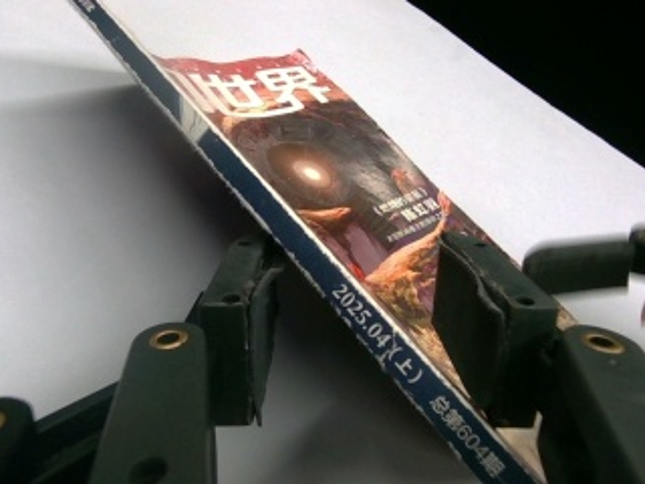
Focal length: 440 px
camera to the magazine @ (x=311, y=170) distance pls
roughly 22.3 cm
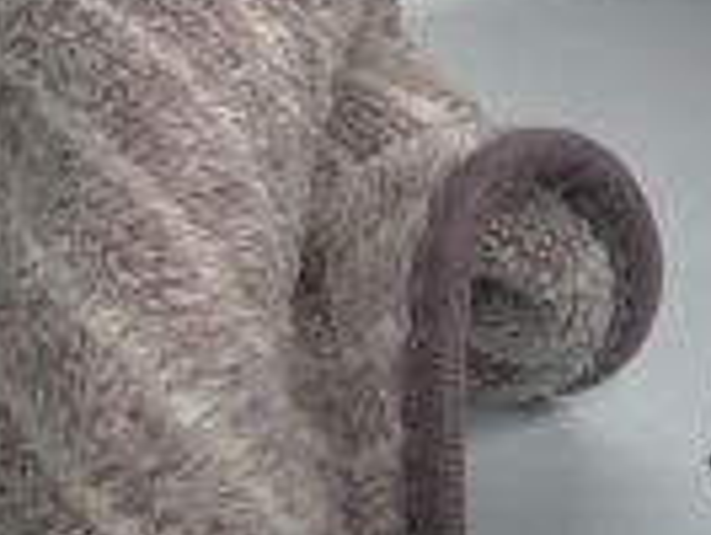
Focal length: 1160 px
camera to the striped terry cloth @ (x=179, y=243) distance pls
roughly 13.3 cm
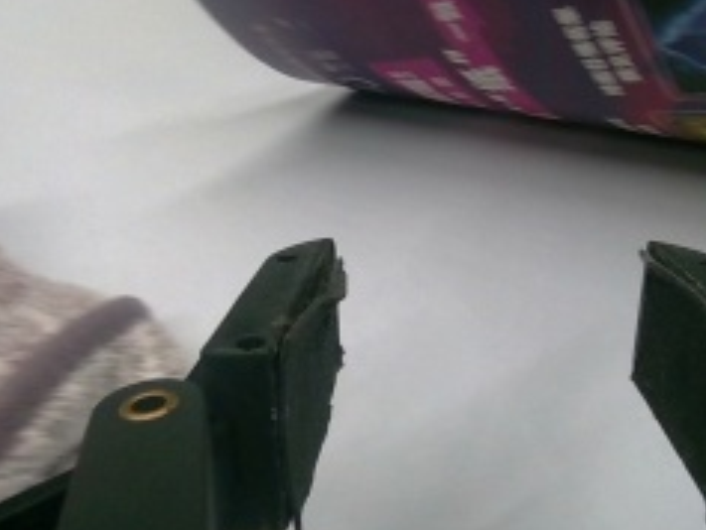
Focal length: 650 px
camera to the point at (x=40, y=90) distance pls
roughly 26.9 cm
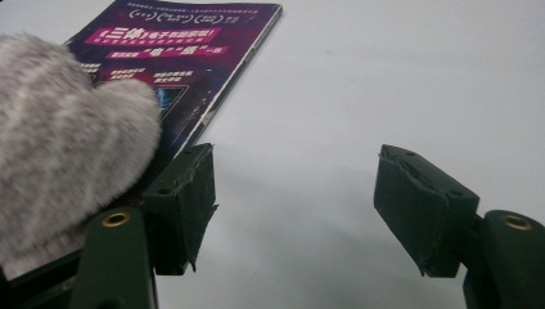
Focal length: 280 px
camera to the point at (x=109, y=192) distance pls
roughly 12.2 cm
